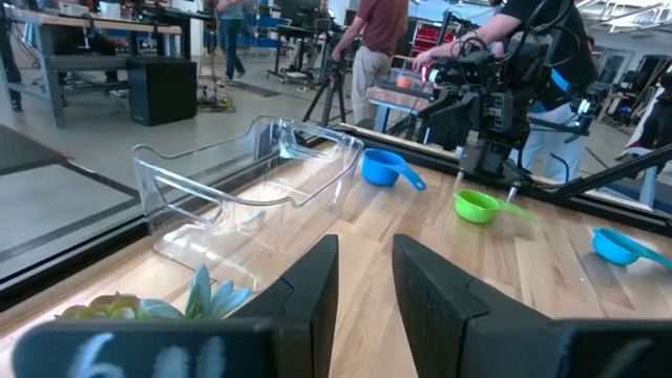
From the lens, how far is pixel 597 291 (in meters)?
0.426

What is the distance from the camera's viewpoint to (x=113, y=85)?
11.125ft

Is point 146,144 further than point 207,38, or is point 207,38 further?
point 207,38

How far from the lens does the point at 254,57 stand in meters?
5.726

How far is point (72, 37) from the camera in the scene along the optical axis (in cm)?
312.6

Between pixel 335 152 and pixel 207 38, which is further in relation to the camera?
pixel 207 38

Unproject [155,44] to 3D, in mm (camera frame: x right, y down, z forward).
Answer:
(-1947, -1577, 3600)

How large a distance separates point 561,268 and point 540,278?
0.059m

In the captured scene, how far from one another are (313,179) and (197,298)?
1.371ft

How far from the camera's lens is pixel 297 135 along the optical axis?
1.785ft

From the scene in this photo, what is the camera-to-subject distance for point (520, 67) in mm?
564

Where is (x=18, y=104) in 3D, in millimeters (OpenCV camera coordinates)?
(-3071, -843, 3234)

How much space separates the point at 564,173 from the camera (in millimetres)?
1773

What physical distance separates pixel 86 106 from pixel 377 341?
4.357 m

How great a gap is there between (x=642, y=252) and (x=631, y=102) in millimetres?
5065

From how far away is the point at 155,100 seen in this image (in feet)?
11.149

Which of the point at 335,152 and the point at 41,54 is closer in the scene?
the point at 335,152
